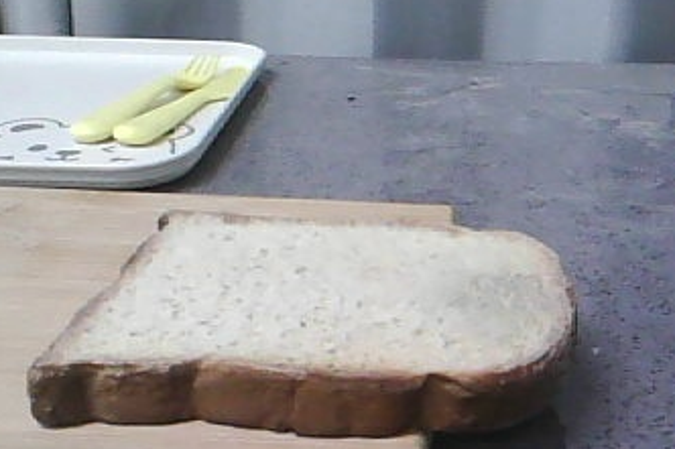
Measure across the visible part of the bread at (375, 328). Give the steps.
Physical size ≈ 13.8 cm
Edge pixels: (74, 318), (574, 336)
Size in the image = sqrt((574 - 74)^2 + (336 - 318)^2) = 500 px
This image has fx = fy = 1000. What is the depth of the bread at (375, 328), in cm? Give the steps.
Depth = focal length * physical size / size in the image = 1000 * 13.8 / 500 = 27.6 cm
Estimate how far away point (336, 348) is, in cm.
26.6
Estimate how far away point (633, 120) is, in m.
0.587
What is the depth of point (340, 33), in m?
0.739
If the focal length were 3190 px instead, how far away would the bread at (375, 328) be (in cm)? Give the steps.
Depth = focal length * physical size / size in the image = 3190 * 13.8 / 500 = 88.0 cm
